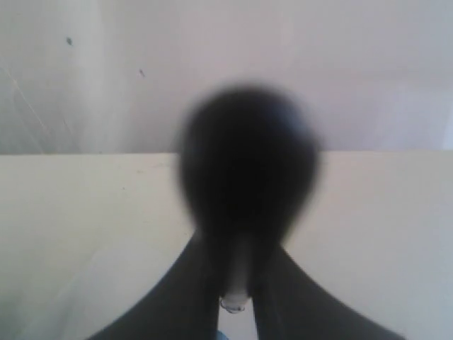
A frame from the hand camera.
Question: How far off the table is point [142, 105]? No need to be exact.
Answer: Roughly 0.03 m.

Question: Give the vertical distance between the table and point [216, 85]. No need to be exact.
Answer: Roughly 0.07 m.

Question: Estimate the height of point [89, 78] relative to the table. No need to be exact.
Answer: Roughly 0.08 m.

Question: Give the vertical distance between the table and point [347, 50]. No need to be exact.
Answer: Roughly 0.12 m.

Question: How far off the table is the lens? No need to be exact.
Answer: Roughly 0.36 m.

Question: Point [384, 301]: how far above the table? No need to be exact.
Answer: Roughly 0.00 m.

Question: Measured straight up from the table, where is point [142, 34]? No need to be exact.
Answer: Roughly 0.16 m.

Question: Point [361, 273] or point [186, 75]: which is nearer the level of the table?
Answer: Point [361, 273].

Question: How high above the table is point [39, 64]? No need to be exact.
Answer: Roughly 0.11 m.

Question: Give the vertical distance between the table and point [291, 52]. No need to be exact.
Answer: Roughly 0.12 m.

